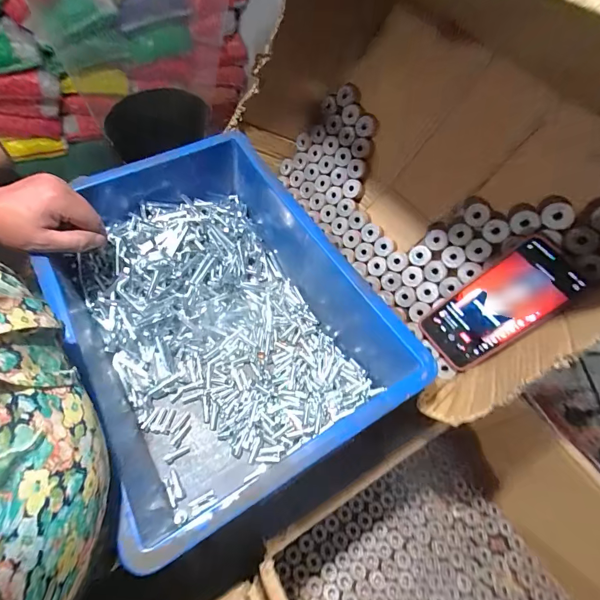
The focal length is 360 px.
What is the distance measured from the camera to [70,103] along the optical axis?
1.53m

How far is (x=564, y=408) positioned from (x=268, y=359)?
0.57 meters

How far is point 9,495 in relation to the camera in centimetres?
17.1

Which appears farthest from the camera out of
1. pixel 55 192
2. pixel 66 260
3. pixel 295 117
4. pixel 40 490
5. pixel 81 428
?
pixel 295 117

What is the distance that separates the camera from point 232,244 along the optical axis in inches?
19.93

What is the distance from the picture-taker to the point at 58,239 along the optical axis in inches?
13.52

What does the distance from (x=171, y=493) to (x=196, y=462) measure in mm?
39

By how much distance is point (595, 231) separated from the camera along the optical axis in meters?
0.39

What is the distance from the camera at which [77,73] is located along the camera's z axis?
57.67 inches

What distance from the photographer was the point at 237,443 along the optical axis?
0.41 metres

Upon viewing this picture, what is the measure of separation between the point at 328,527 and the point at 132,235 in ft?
1.70

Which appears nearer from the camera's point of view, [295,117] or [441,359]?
[441,359]

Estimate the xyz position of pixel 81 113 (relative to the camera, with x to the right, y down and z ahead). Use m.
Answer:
(-1.050, -0.888, 1.575)

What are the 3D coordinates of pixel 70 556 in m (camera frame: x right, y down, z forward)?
(-0.131, 0.145, 0.196)

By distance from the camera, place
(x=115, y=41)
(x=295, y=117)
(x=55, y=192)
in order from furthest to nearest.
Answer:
(x=115, y=41)
(x=295, y=117)
(x=55, y=192)

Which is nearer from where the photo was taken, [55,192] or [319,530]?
[55,192]

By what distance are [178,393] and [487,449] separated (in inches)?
18.92

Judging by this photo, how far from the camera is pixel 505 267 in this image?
0.42 m

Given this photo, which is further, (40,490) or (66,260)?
(66,260)

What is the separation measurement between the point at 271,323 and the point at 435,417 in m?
0.23

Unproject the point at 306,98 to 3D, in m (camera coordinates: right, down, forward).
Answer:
(0.006, -0.300, 0.525)

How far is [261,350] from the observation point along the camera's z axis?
47.1 centimetres

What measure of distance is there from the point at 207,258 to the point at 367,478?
0.33 meters
